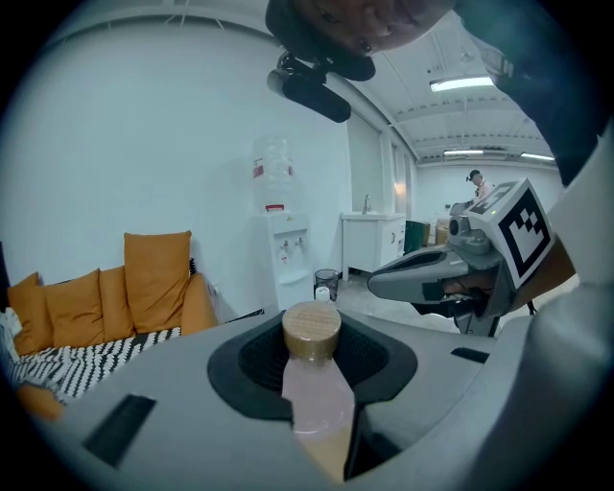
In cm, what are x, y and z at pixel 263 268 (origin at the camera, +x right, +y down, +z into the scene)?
(-30.5, 18.9, 95.0)

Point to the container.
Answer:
[312, 384]

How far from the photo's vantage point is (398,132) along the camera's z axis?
2.813 metres

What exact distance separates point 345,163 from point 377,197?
1.335m

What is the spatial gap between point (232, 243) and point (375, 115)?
336.2 centimetres

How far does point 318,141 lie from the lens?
1.388 m

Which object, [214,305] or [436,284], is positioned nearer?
[436,284]

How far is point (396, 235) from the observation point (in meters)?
1.740

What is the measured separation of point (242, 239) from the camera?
1.028 m

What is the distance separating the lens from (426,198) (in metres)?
4.355

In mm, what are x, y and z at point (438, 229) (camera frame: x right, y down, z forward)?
(2924, -261, 2558)

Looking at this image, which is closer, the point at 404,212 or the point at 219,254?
the point at 219,254

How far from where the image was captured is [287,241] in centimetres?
90.6

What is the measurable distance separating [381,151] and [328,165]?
2.217 metres

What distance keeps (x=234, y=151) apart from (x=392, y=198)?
309.7 centimetres

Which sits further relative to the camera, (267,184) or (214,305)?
(214,305)

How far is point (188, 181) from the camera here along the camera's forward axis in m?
0.735

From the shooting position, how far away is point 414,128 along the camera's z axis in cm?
265.2
